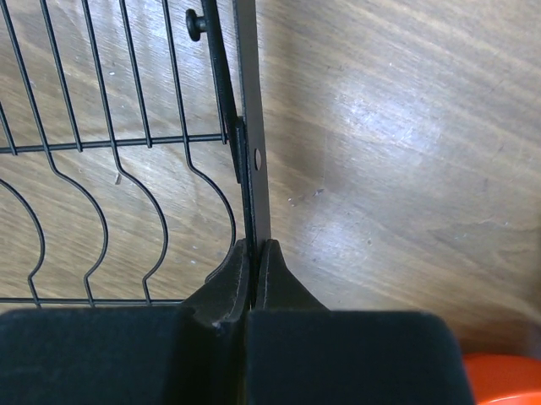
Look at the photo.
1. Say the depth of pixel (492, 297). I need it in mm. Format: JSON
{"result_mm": 191}
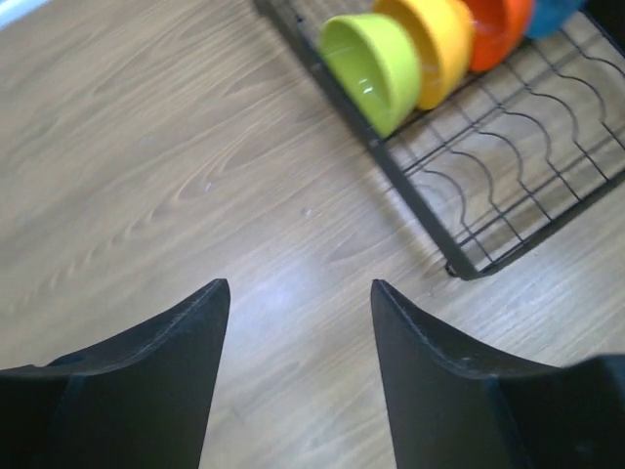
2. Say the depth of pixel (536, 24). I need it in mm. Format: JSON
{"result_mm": 377}
